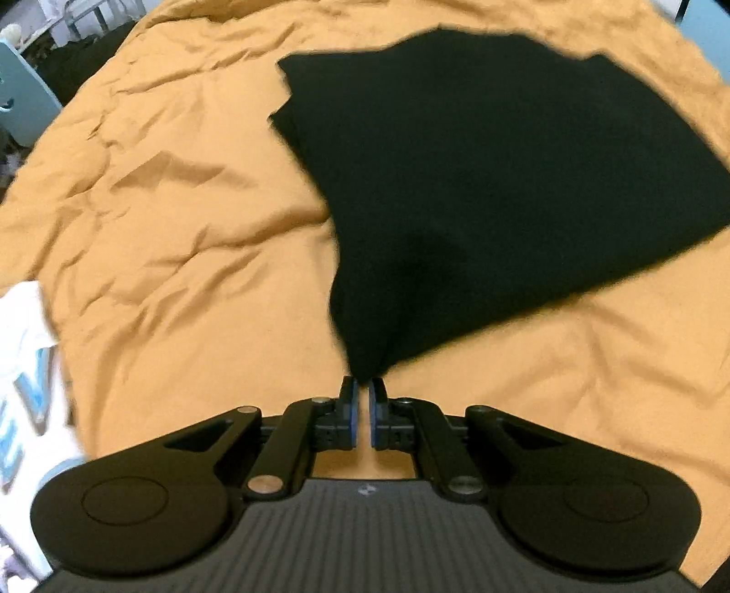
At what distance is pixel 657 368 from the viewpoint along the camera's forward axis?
147 millimetres

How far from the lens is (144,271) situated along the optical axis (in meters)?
0.208

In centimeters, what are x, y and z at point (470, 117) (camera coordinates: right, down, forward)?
(7.7, -14.0, 21.9)

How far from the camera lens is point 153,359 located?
17.8cm

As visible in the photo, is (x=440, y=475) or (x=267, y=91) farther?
(x=267, y=91)

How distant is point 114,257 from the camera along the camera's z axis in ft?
0.722

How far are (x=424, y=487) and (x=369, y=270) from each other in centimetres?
12.4

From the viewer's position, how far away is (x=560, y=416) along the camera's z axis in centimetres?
14.8

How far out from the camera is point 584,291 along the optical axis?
0.177m

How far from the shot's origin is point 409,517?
0.052m

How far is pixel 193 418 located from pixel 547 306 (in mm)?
208

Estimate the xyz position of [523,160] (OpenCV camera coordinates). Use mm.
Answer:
(108, -101, 204)

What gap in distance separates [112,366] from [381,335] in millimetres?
177

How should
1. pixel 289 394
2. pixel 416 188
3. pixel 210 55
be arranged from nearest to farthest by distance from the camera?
pixel 289 394, pixel 416 188, pixel 210 55

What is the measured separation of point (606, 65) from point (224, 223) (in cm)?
52.5

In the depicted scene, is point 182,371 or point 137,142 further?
point 137,142

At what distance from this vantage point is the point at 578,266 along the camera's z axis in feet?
0.583

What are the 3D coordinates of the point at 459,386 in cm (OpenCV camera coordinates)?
(4.5, 4.0, 16.2)

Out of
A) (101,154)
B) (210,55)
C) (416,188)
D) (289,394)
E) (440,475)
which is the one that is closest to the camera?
(440,475)

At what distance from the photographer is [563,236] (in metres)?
0.184

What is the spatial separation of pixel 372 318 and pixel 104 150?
0.371m

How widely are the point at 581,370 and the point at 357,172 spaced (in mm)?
179

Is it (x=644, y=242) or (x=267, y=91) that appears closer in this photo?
(x=644, y=242)
